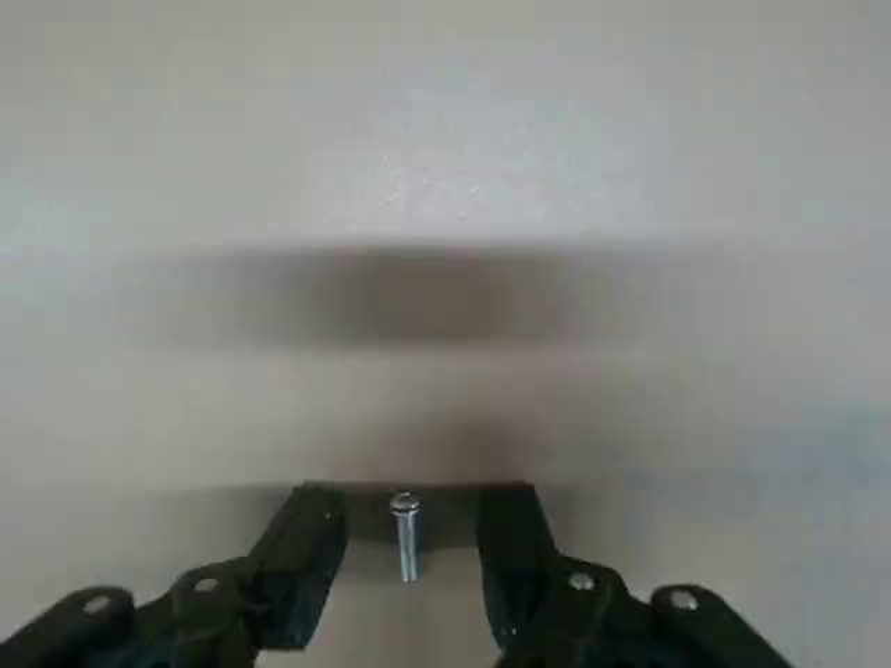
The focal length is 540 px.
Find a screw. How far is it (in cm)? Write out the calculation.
Position in the image: (405, 536)
Endpoints: (405, 490), (405, 582)
Span in pixels = 582 − 490 = 92 px
Actual span ≈ 2.9 cm
Distance = focal length × actual span ÷ span in pixels = 540 × 2.9 ÷ 92 = 17.0 cm
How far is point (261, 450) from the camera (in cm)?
16.1
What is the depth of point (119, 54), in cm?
14.5
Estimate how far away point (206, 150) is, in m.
0.148
